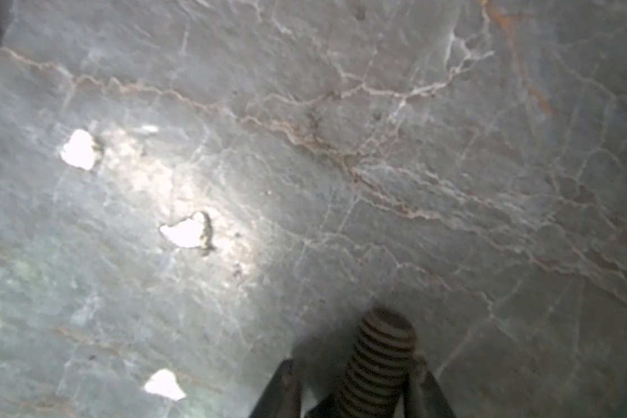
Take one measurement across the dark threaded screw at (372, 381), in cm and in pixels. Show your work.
Real size ~ 1.4 cm
Opposite edges: (344, 371), (402, 392)
Size in the image = sqrt((402 - 344)**2 + (392 - 371)**2) = 62 px
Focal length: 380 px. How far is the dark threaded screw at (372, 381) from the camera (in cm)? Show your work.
Depth = focal length * real size / size in the image = 380 * 1.4 / 62 = 8.6 cm
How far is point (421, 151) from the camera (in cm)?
8.4
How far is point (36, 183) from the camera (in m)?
0.09
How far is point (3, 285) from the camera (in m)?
0.09
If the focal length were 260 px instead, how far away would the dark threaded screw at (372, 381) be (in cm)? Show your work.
Depth = focal length * real size / size in the image = 260 * 1.4 / 62 = 5.9 cm
